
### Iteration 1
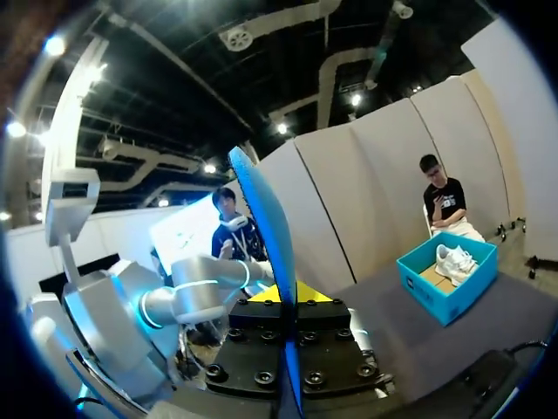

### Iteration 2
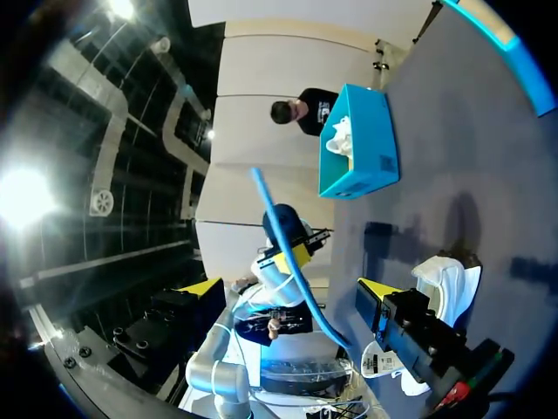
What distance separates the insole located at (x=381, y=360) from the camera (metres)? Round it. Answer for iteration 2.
0.2 meters
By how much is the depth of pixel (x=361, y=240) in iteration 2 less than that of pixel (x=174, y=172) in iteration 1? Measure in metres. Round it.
4.1 meters
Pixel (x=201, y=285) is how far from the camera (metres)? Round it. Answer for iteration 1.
0.4 meters
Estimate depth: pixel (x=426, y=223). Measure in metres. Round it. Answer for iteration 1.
1.6 meters
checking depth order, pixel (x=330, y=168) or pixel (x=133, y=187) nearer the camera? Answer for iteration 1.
pixel (x=330, y=168)
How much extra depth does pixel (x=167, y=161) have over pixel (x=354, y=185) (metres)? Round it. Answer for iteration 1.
2.4 meters
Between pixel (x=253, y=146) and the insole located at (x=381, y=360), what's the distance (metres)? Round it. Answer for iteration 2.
2.0 meters
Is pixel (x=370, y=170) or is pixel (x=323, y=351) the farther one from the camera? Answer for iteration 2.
pixel (x=323, y=351)
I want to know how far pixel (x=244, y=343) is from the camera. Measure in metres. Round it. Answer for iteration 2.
1.7 meters
